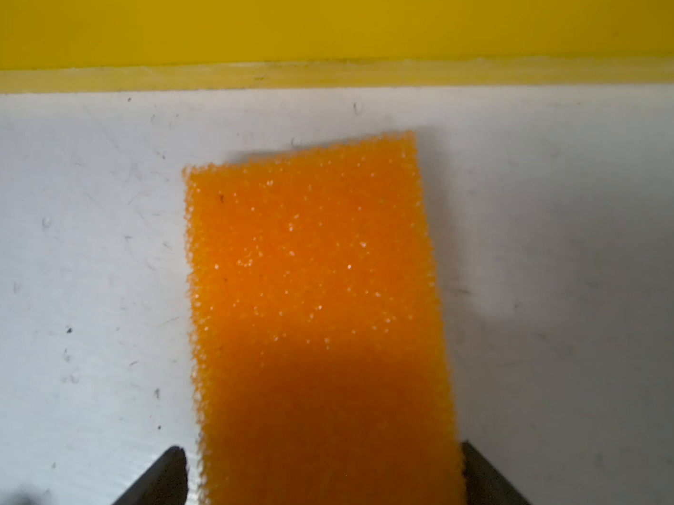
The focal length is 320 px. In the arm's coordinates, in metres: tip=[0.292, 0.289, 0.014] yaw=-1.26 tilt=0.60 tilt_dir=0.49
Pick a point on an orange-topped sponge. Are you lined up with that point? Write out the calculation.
Orange-topped sponge: at (302, 354)
Spot straight below the gripper: (318, 451)
Offset right in the image: about -0.003 m
Offset up in the image: about 0.030 m
Image right, in the arm's axes = (cos(yaw), sin(yaw)) = (cos(-1.26), sin(-1.26)) = (0.306, -0.952)
Image up, in the arm's axes = (-sin(yaw), cos(yaw)) = (0.952, 0.306)
Move = offset right * image right + offset up * image up = -0.003 * (0.306, -0.952) + 0.030 * (0.952, 0.306) = (0.028, 0.012) m
Goal = tip + move = (0.292, 0.289) + (0.028, 0.012) = (0.320, 0.301) m
Length of the move = sqrt(0.028^2 + 0.012^2) = 0.030 m
Lined up (within 0.02 m)? 0.030 >= 0.02, so no
